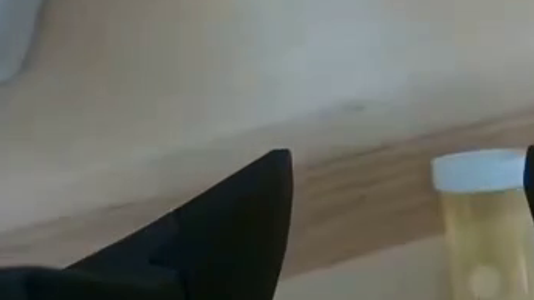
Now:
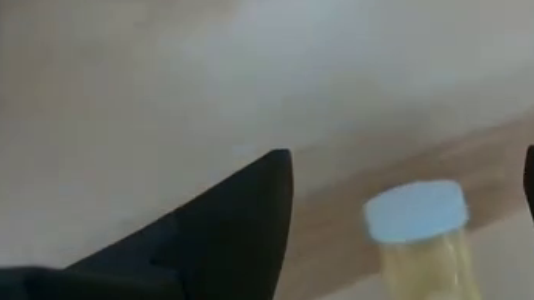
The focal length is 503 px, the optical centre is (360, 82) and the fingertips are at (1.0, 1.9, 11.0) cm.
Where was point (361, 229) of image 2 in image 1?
[426, 187]
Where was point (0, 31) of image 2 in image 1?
out of view
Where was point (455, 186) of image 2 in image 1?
[517, 153]
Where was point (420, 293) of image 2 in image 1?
[470, 263]
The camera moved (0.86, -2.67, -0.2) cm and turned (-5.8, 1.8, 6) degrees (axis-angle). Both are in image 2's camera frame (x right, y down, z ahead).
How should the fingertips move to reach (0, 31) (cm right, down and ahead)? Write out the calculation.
Match in image 1: out of view, so can't triangulate
Depth ≈ 14.3 cm
Right of the camera ≈ -10.4 cm
Down from the camera ≈ -1.5 cm
Offset = (right, down, depth) - fingertips = (-10.4, -1.5, 14.3) - (1.0, 1.9, 11.0) = (-11.4, -3.4, 3.3) cm
Between the fingers? no
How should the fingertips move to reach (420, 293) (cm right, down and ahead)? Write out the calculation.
Match in image 1: (470, 263)
Lens distortion: small
Without the rotation = (470, 263) rotated by (5.8, -1.8, -6) degrees = (466, 195)
Parallax in y = 195 - 293 = -98 px
Pixels from centre = 195 - 82 = 113 px
Depth = (focal length · move down - pixels from centre · move ahead) / parallax = (503 · (-2.67) - 113 · (-0.2)) / (-98) = (-1343.01 - (-22.6)) / (-98) = -1320.41 / (-98) = 13.5 cm
Right of the camera = (x - centre x) · depth / focal length = (420 - 360) · 13.5 / 503 = 1.6 cm
Down from the camera = (y - centre y) · depth / focal length = (293 - 82) · 13.5 / 503 = 5.7 cm
Offset = (right, down, depth) - fingertips = (1.6, 5.7, 13.5) - (1.0, 1.9, 11.0) = (0.6, 3.8, 2.5) cm
Between the fingers? no
